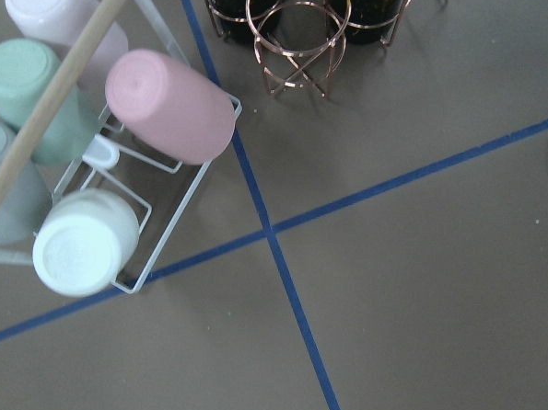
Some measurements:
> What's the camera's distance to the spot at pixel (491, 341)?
41.7 centimeters
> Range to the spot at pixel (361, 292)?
43.2 centimeters
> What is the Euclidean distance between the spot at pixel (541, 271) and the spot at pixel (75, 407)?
48.9 centimeters
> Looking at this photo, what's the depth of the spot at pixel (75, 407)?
43.4 centimeters
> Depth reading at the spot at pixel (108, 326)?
44.3 centimeters
